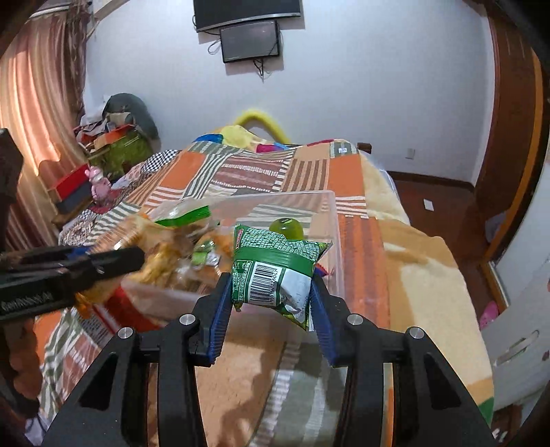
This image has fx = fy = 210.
pixel 391,202 z-depth: 17 inches.
straight-line distance pixel 391,202 to pixel 196,322: 20 inches.
pixel 373,85 z distance from camera: 43 inches.
camera-to-pixel 141,282 distance: 7 inches.
viewer distance to pixel 384,118: 49 inches.
pixel 227,241 vs pixel 340,372 nearer camera: Pixel 340,372.
pixel 196,322 depth estimate: 3 inches.
